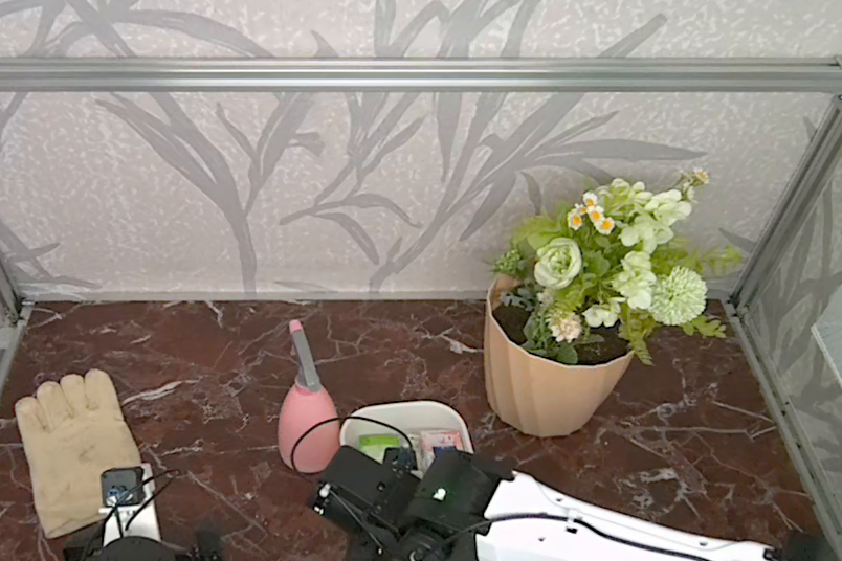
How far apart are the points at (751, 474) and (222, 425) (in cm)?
71.7
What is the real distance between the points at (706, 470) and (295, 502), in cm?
55.1
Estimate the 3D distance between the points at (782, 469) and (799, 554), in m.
0.645
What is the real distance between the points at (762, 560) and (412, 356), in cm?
72.0
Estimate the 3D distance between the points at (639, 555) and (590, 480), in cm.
55.3
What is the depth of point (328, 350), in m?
1.167
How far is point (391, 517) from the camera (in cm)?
59.9
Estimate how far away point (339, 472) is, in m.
0.615
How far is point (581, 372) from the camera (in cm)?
93.0
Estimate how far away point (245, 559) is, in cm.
95.3
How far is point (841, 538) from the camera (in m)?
1.022
